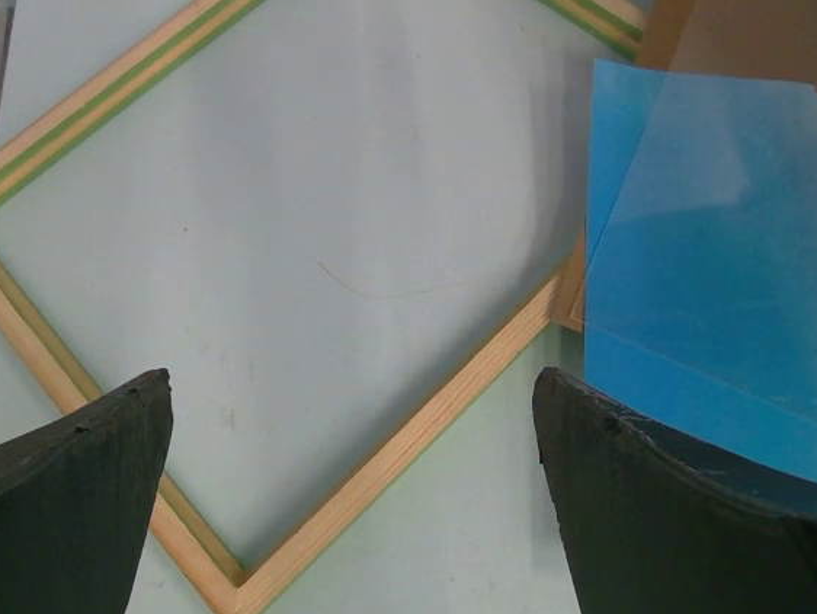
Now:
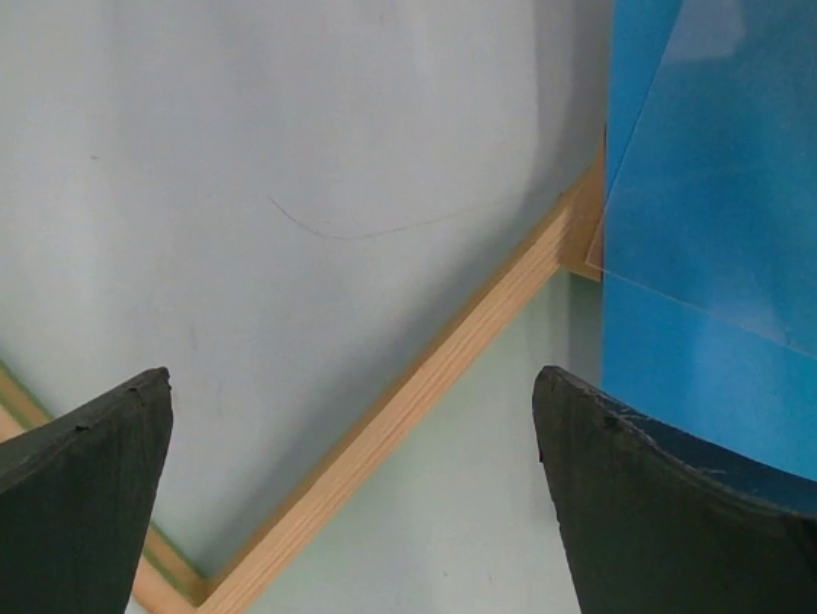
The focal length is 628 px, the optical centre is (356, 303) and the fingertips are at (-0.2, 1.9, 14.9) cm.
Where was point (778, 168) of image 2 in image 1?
[728, 254]
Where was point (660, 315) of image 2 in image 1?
[634, 362]
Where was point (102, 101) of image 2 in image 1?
[194, 187]
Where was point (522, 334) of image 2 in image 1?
[520, 375]
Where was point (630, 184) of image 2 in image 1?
[605, 258]
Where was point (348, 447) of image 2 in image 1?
[372, 458]
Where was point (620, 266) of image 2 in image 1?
[599, 321]
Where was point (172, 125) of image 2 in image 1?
[245, 206]
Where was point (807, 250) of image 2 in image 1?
[756, 320]
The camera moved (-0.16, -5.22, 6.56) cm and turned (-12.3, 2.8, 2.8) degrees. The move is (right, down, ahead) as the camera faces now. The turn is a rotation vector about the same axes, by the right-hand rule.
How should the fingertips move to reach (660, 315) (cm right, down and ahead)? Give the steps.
Match in image 1: (634, 362)
Lens distortion: small
Corrected for the turn = (634, 362) rotated by (12.3, -2.8, -2.8) degrees = (599, 214)
Parallax in y = 214 − 315 = -101 px
Pixels from centre = 214 − 303 = -89 px
Depth = (focal length × move down − pixels from centre × move ahead) ÷ parallax = (628 × (-5.22) − (-89) × 6.56) ÷ (-101) = (-3278.16 − (-583.84)) ÷ (-101) = -2694.32 ÷ (-101) = 26.7 cm
Right of the camera = (x − centre x) × depth ÷ focal length = (660 − 356) × 26.7 ÷ 628 = 12.9 cm
Down from the camera = (y − centre y) × depth ÷ focal length = (315 − 303) × 26.7 ÷ 628 = 0.5 cm
From the fingertips = (right, down, depth) − fingertips = (12.9, 0.5, 26.7) − (-0.2, 1.9, 14.9) = (13.1, -1.4, 11.8) cm
Is that point where the fingertips would close? no
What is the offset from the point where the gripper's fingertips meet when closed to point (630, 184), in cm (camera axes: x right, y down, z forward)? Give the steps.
Match in image 1: (605, 258)
Lens distortion: small
Corrected for the turn = (605, 258) rotated by (12.3, -2.8, -2.8) degrees = (574, 108)
Parallax in y = 108 − 184 = -76 px
Pixels from centre = 108 − 303 = -195 px
Depth = (focal length × move down − pixels from centre × move ahead) ÷ parallax = (628 × (-5.22) − (-195) × 6.56) ÷ (-76) = (-3278.16 − (-1279.2)) ÷ (-76) = -1998.96 ÷ (-76) = 26.3 cm
Right of the camera = (x − centre x) × depth ÷ focal length = (630 − 356) × 26.3 ÷ 628 = 11.5 cm
Down from the camera = (y − centre y) × depth ÷ focal length = (184 − 303) × 26.3 ÷ 628 = -5.0 cm
From the fingertips = (right, down, depth) − fingertips = (11.5, -5.0, 26.3) − (-0.2, 1.9, 14.9) = (11.7, -6.9, 11.4) cm
Is that point where the fingertips would close? no
